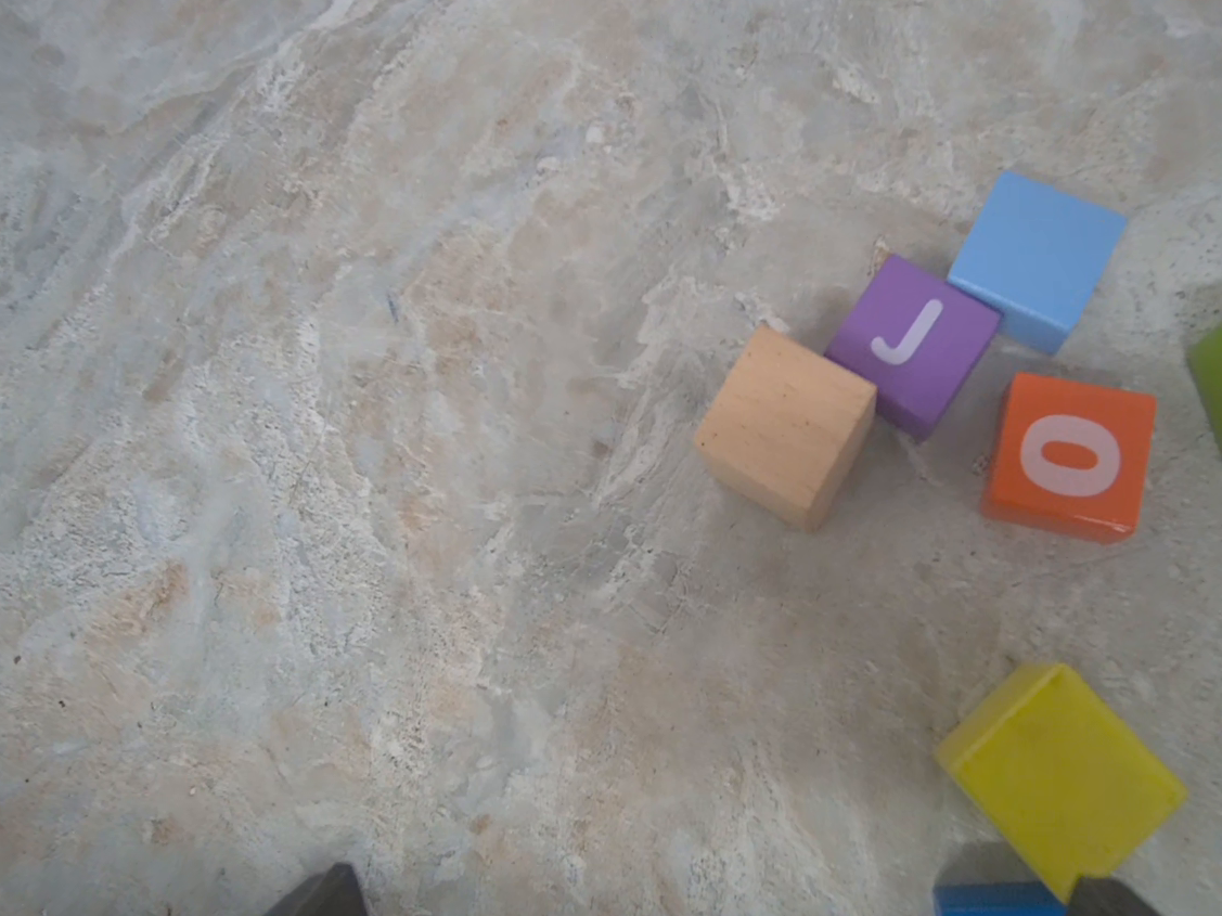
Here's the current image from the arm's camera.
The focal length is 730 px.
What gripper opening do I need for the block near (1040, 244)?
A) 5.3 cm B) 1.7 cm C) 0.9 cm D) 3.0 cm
D)

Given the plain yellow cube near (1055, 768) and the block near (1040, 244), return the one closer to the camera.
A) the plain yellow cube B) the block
A)

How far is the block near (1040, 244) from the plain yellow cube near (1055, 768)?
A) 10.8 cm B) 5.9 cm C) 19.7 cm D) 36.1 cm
A)

